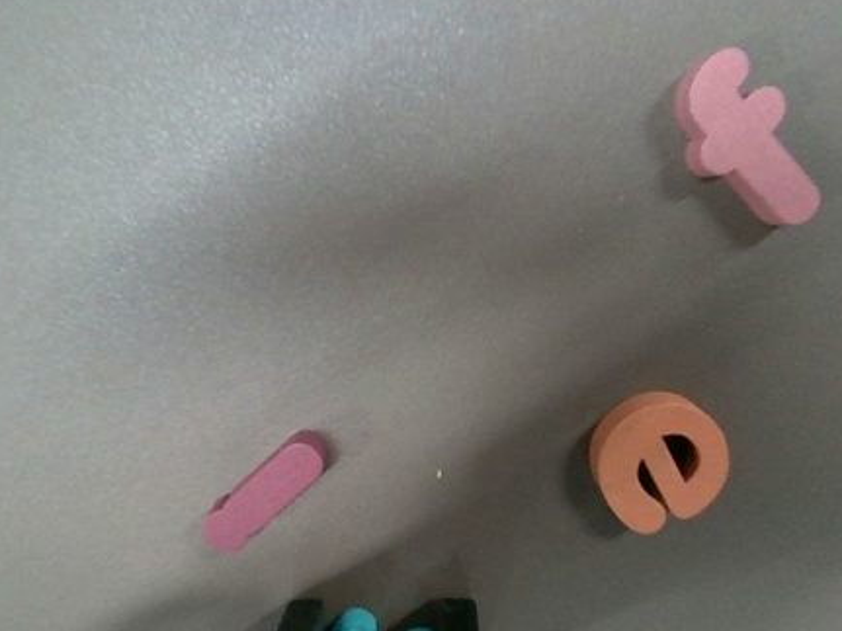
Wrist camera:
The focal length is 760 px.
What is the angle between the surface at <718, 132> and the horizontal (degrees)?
around 2 deg
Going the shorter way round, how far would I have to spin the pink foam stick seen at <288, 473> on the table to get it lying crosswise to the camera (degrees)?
around 43 deg
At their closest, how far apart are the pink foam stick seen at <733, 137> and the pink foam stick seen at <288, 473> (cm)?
around 8.2 cm
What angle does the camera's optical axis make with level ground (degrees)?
around 80 deg
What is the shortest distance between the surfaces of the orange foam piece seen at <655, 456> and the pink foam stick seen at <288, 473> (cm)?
around 4.9 cm
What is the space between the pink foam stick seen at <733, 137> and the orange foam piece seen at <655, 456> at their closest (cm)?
around 3.5 cm
